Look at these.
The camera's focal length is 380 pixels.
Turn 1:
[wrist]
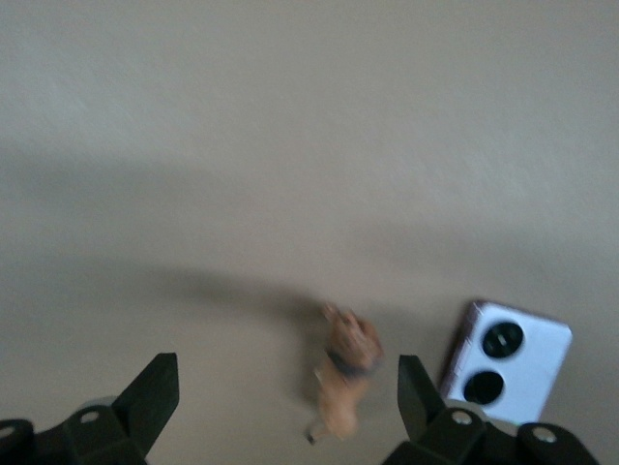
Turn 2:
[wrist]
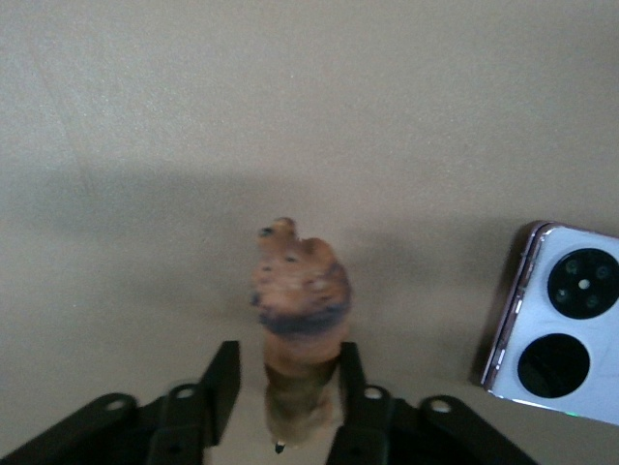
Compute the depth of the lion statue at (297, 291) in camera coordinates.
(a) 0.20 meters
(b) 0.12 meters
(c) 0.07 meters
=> b
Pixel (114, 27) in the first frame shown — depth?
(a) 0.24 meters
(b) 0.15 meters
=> a
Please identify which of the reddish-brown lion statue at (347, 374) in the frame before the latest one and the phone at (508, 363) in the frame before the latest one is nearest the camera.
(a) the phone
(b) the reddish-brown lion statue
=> b
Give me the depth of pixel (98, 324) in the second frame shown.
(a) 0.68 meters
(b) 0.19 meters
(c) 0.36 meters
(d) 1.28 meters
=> b
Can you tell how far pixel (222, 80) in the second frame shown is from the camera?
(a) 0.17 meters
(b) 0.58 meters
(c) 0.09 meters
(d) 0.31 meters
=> a
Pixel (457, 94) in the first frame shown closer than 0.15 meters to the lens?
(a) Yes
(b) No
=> b
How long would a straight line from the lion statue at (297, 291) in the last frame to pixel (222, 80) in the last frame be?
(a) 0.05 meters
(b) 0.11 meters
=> b
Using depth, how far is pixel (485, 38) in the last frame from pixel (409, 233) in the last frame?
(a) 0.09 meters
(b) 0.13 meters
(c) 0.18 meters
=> a
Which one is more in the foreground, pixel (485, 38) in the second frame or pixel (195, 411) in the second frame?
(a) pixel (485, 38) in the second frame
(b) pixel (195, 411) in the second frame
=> b
